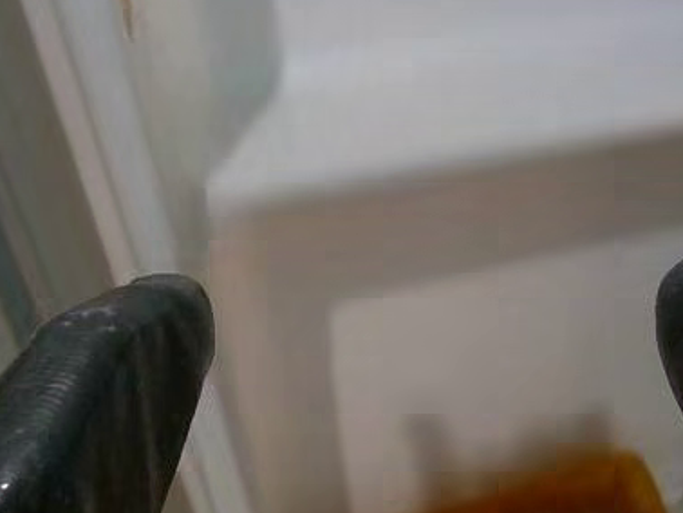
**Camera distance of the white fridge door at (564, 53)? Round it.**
26 centimeters

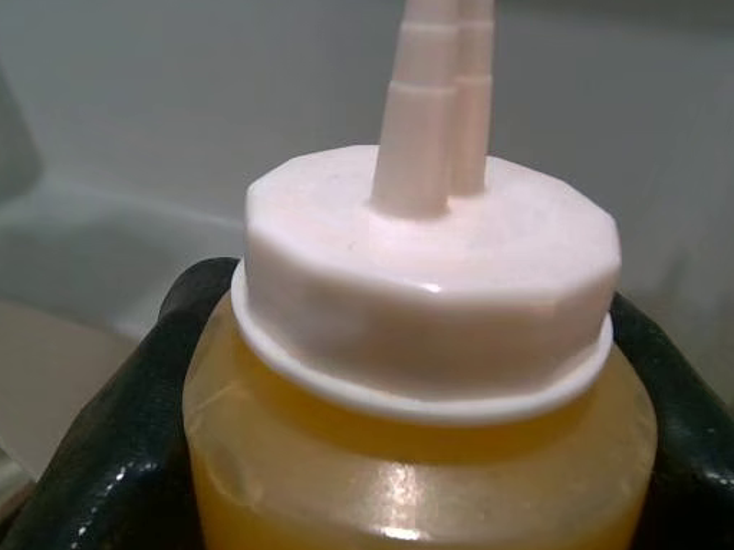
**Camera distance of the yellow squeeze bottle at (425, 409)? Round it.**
5 centimeters

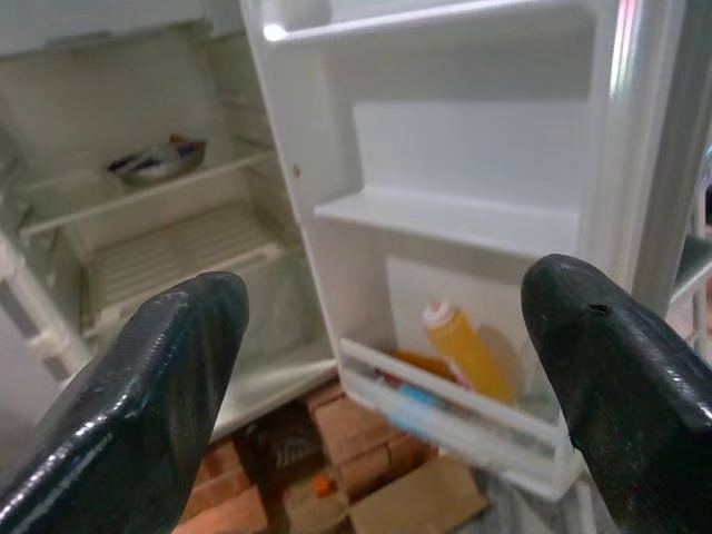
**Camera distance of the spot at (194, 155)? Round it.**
74 centimeters

